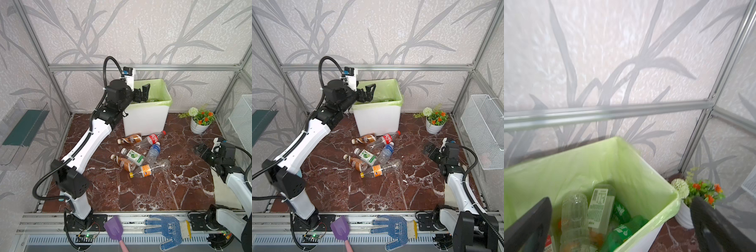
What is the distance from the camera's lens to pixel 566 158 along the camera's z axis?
322mm

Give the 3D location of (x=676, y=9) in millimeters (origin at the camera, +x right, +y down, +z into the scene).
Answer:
(121, -290, 385)

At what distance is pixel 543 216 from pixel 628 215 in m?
0.40

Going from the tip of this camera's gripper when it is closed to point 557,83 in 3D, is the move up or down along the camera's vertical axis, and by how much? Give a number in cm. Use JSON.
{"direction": "up", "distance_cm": 14.1}

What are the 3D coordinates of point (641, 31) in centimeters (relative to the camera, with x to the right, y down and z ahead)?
(2.7, -22.5, 36.2)

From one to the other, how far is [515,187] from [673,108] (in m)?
0.51

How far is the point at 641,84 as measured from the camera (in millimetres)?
442

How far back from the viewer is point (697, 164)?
0.78 m

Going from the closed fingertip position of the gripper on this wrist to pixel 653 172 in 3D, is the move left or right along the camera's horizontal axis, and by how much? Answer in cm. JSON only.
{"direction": "right", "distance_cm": 5.7}

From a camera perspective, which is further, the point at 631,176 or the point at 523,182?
the point at 631,176

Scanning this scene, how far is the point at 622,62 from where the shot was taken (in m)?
0.37

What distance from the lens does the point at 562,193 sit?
359 millimetres

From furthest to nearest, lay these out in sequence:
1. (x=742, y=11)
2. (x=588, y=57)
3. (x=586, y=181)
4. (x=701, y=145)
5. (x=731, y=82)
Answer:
(x=701, y=145)
(x=731, y=82)
(x=742, y=11)
(x=586, y=181)
(x=588, y=57)

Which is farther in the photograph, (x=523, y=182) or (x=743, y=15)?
(x=743, y=15)

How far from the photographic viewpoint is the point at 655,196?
32.3 cm

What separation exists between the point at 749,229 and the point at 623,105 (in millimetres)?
722

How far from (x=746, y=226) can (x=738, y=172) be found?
0.21 m

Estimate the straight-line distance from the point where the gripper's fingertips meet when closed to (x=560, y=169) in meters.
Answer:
0.28

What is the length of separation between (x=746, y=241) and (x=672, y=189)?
243 mm

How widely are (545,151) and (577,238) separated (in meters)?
0.22

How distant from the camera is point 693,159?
0.80m

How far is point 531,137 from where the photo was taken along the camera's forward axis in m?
0.34

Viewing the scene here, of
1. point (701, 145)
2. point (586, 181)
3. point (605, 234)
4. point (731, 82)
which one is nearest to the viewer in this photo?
point (605, 234)

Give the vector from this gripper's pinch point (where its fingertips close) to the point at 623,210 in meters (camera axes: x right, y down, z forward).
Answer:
(-0.013, 0.190, 0.333)

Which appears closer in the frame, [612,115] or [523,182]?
[523,182]

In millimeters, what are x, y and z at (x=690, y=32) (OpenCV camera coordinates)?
(184, -268, 446)

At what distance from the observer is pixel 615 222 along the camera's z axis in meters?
0.42
